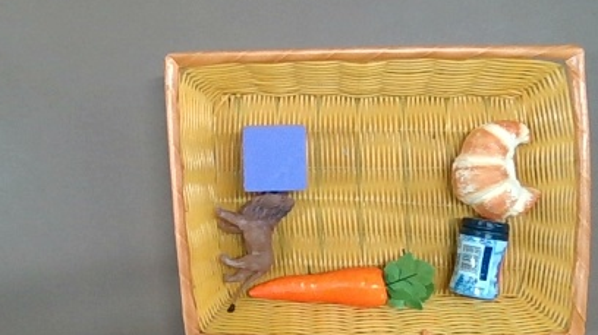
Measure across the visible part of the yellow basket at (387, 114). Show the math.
True size ≈ 39.3 cm
Edges: (174, 201), (588, 194)
Size in the image = √((588 − 174)² + (201 − 194)²) = 414 px
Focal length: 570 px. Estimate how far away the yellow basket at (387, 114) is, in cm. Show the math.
Depth = focal length × true size ÷ size in the image = 570 × 39.3 ÷ 414 = 54.1 cm
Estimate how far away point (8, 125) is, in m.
0.612
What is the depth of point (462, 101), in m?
0.584
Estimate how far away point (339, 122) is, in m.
0.592
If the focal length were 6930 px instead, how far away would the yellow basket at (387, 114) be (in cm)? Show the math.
Depth = focal length × true size ÷ size in the image = 6930 × 39.3 ÷ 414 = 657.8 cm
